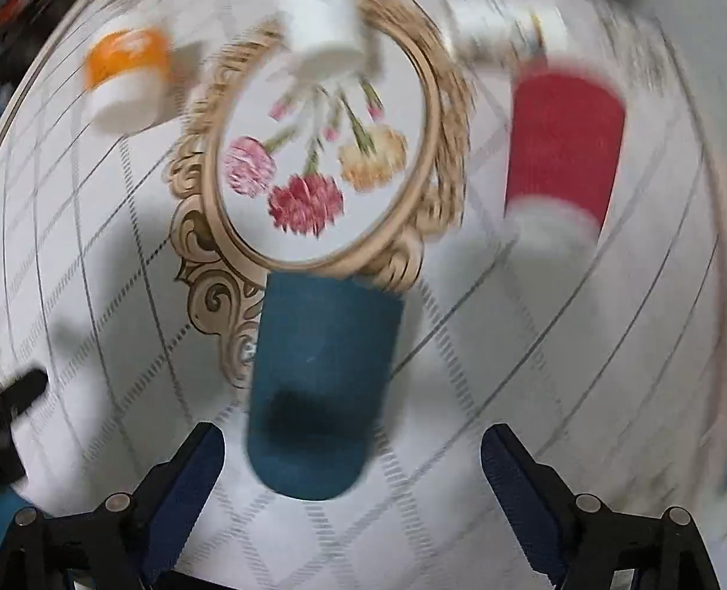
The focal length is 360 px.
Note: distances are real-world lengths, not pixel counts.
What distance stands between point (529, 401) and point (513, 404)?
0.49 inches

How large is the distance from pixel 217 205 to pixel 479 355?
19.5cm

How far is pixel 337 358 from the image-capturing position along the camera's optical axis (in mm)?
149

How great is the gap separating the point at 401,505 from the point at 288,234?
0.186 meters

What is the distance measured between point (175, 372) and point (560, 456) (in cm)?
26.8

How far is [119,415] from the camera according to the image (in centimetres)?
19.9

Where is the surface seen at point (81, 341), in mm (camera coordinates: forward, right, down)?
(204, -207, 29)

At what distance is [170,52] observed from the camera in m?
0.239

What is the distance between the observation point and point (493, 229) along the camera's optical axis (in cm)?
22.4

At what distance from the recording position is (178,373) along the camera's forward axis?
0.205 m

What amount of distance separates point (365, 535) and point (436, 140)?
0.269 metres

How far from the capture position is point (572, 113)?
0.550 feet

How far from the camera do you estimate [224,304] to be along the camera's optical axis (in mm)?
213

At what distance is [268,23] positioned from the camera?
0.244m

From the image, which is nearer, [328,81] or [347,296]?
[347,296]

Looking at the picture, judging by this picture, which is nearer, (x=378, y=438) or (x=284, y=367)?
(x=284, y=367)

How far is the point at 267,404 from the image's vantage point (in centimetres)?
15.4

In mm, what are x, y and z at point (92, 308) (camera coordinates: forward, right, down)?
(208, -196, 5)

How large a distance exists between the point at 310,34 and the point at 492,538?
0.363 m

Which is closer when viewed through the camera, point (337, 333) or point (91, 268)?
point (337, 333)

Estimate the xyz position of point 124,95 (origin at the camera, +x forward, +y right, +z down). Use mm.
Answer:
(192, -171, -152)
